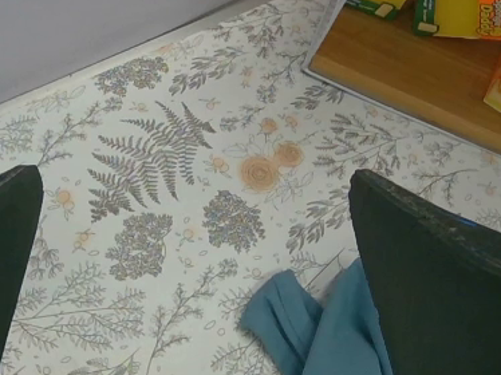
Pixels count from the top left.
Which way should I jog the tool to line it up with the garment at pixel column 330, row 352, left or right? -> right
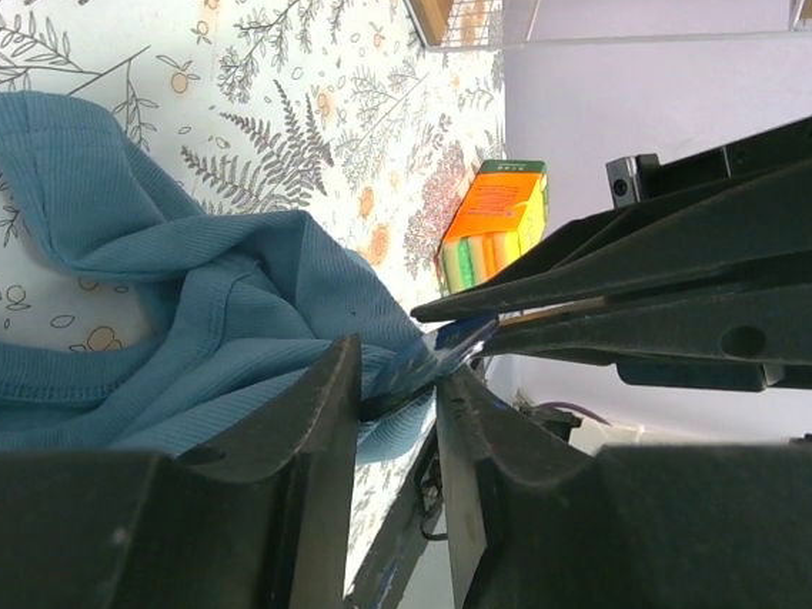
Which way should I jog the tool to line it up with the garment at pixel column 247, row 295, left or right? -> left
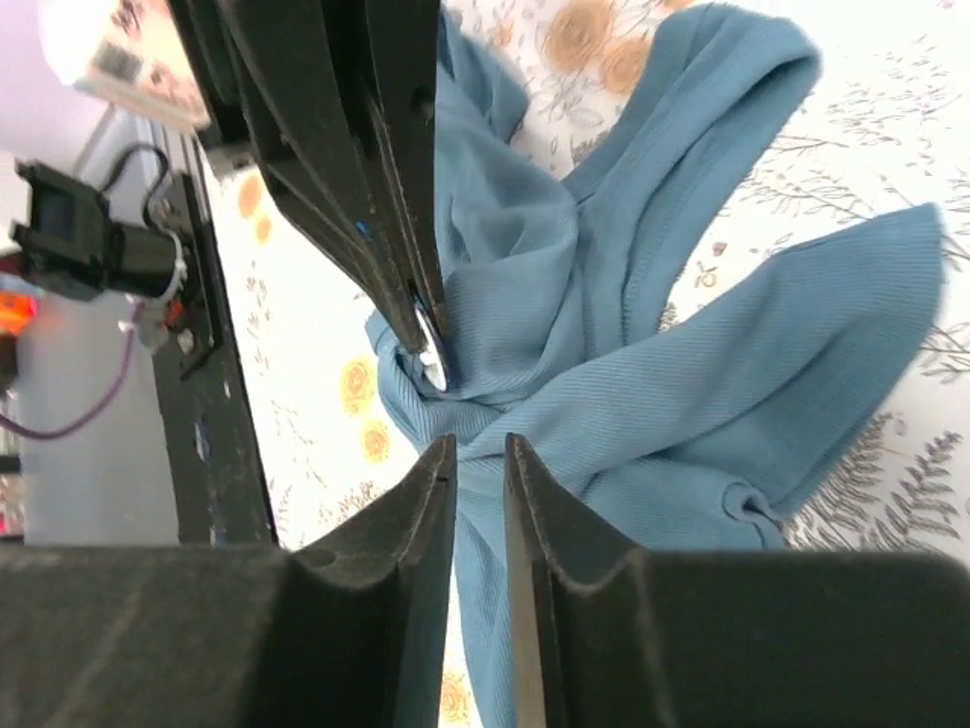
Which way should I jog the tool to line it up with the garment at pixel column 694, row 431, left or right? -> right
